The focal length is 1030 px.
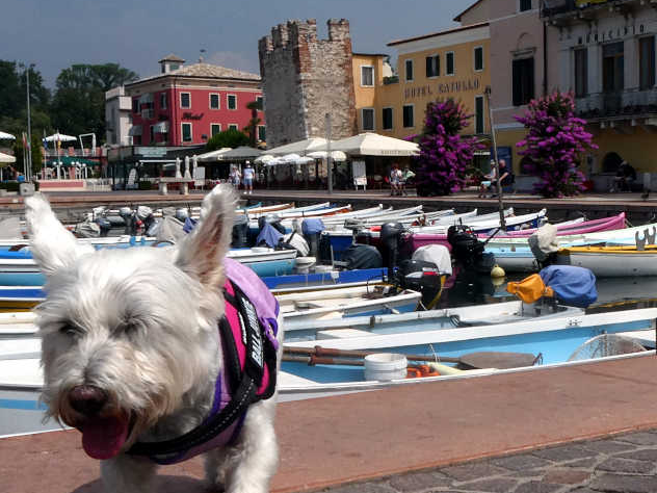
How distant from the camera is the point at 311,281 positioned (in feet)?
54.7

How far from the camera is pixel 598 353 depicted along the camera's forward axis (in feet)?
30.5

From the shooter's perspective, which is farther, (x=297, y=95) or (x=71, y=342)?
(x=297, y=95)

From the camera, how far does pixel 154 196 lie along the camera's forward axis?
49501 mm

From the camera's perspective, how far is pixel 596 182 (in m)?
39.6

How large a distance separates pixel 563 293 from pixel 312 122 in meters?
48.3

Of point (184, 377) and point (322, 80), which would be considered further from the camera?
point (322, 80)

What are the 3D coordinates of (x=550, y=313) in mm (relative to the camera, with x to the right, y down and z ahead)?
(2625, 792, 11980)

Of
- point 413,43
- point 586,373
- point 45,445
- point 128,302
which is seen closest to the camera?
point 128,302

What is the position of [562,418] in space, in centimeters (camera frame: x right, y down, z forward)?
(121, 89, 522)

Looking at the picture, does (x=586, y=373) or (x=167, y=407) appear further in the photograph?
(x=586, y=373)

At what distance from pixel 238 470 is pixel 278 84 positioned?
207ft

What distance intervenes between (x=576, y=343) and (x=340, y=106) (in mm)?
53104

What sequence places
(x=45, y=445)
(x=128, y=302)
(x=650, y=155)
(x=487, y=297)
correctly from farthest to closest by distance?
(x=650, y=155), (x=487, y=297), (x=45, y=445), (x=128, y=302)

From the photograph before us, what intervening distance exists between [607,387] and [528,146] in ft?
96.4

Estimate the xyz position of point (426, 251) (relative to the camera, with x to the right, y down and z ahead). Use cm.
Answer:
(156, 7, 1625)

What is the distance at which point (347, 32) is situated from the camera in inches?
2495

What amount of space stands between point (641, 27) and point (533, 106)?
7.75 m

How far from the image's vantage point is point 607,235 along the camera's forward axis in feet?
72.3

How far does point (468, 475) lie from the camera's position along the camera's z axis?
4.30 m

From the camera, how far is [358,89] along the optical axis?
63.4 metres

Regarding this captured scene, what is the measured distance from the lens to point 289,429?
524 centimetres

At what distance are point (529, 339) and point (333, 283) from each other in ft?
19.0
